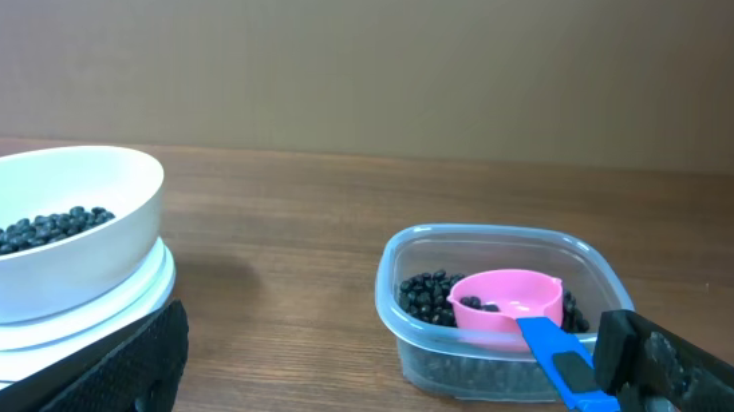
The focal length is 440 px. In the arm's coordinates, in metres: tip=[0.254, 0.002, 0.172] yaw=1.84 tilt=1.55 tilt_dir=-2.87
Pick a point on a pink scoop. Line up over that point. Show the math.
Pink scoop: at (527, 292)
Where the gripper would land: below the image
Gap right in the image ≈ 0.098 m
Gap up in the image ≈ 0.180 m
Image right, in the arm's axes = (cos(yaw), sin(yaw)) = (cos(1.84), sin(1.84)) = (-0.266, 0.964)
Image up, in the arm's axes = (-sin(yaw), cos(yaw)) = (-0.964, -0.266)
Move = gap right * image right + gap up * image up = 0.098 * (-0.266, 0.964) + 0.180 * (-0.964, -0.266) = (-0.200, 0.047) m
New position = tip + move = (0.254, 0.002) + (-0.200, 0.047) = (0.054, 0.049) m
Length of the move = sqrt((-0.200)^2 + 0.047^2) = 0.205 m
Already lined up (within 0.02 m)? 0.205 >= 0.02, so no
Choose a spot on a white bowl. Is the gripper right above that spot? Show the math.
White bowl: at (42, 280)
Where the gripper would land: below the image
Gap right in the image ≈ -0.210 m
Gap up in the image ≈ 0.131 m
Image right, in the arm's axes = (cos(yaw), sin(yaw)) = (cos(1.84), sin(1.84)) = (-0.266, 0.964)
Image up, in the arm's axes = (-sin(yaw), cos(yaw)) = (-0.964, -0.266)
Move = gap right * image right + gap up * image up = -0.210 * (-0.266, 0.964) + 0.131 * (-0.964, -0.266) = (-0.070, -0.237) m
New position = tip + move = (0.254, 0.002) + (-0.070, -0.237) = (0.184, -0.235) m
Length of the move = sqrt((-0.070)^2 + (-0.237)^2) = 0.247 m
Lined up (within 0.02 m)? 0.247 >= 0.02, so no
